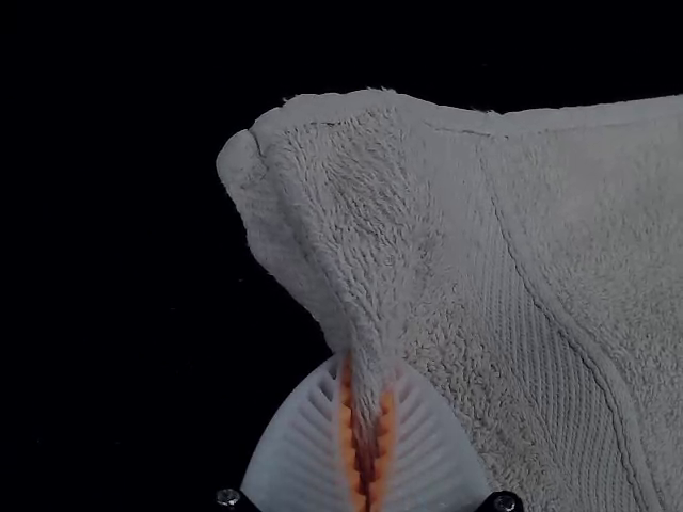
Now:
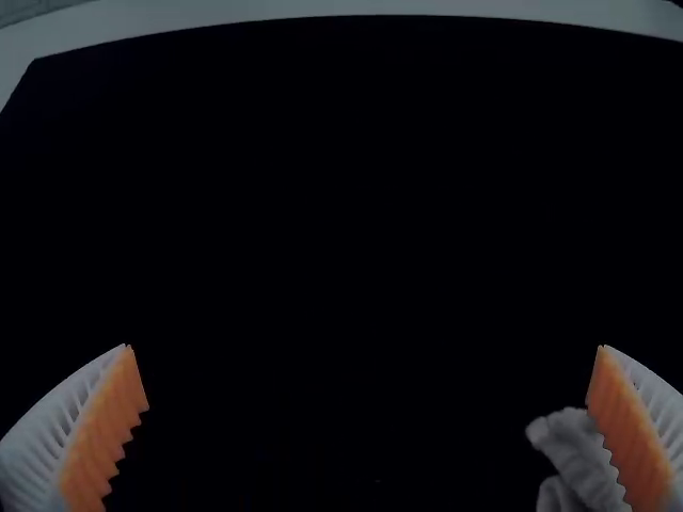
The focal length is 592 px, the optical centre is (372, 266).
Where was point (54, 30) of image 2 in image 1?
out of view
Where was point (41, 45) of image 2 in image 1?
out of view
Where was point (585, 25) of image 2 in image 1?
out of view
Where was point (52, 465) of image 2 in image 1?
on the gripper
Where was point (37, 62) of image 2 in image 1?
out of view
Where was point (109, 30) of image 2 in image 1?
out of view
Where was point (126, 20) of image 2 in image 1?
out of view
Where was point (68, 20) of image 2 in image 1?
out of view
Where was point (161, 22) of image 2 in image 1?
out of view
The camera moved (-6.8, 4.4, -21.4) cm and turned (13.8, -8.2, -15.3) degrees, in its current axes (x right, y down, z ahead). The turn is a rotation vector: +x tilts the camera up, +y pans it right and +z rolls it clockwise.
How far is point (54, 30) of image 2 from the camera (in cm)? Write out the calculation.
Match in image 1: out of view, so can't triangulate
Depth by eye ~ 66.6 cm
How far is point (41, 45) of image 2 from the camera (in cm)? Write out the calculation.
Match in image 1: out of view, so can't triangulate
Depth by eye ~ 63.1 cm
